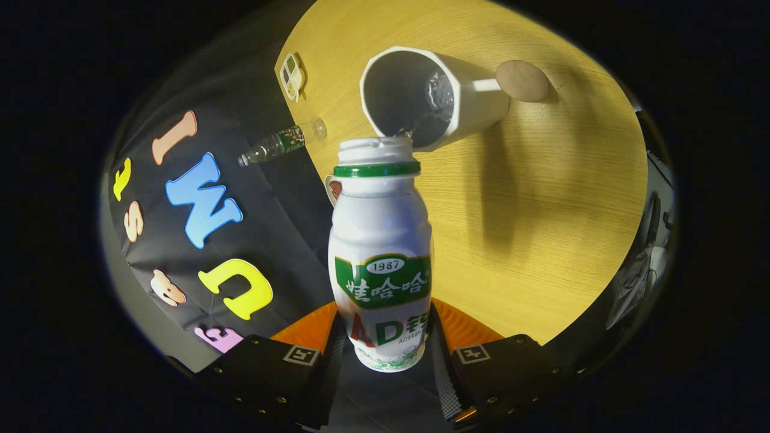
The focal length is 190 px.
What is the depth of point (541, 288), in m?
0.217
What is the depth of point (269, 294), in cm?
64.7
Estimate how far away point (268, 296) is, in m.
0.645
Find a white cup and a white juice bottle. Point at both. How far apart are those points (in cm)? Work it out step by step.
White cup: at (397, 107), depth ~ 14.2 cm
White juice bottle: at (381, 275), depth ~ 8.3 cm
Gap in the image plane ~ 14.1 cm
Depth gap = 14.2 - 8.3 = 5.9 cm
Distance = sqrt(gap in the image plane**2 + depth gap**2) = sqrt(14.1**2 + 5.9**2) = 15.3 cm
